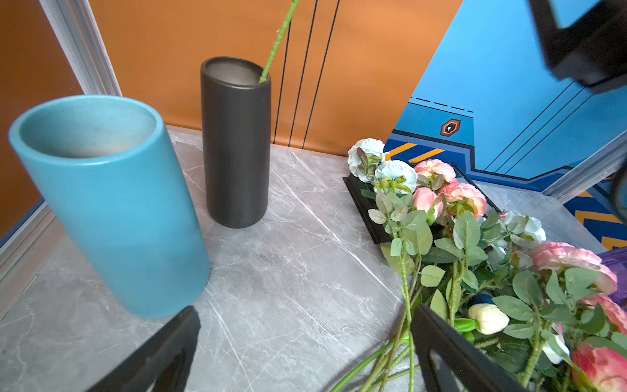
Were the two exactly the same model, which would appear bigger in this gripper's view, the pink flower near (458, 191) or the black vase near (233, 97)?
the black vase

If they were matching objects, which would take up fewer pixels in this wrist-camera shot, the black vase near (233, 97) or the pink flower near (458, 191)?
the pink flower

When the black vase near (233, 97) is pulled away from the blue vase near (92, 144), which side of the black vase near (233, 97) goes first, left or right?
right

Which way, leftward or rightward in the camera's view, must the blue vase near (92, 144) be slid to knock into the black vase near (233, 97)?
rightward

On a centred gripper, which side is a bumper pad against the pink flower near (458, 191) least needed, right or left?
left

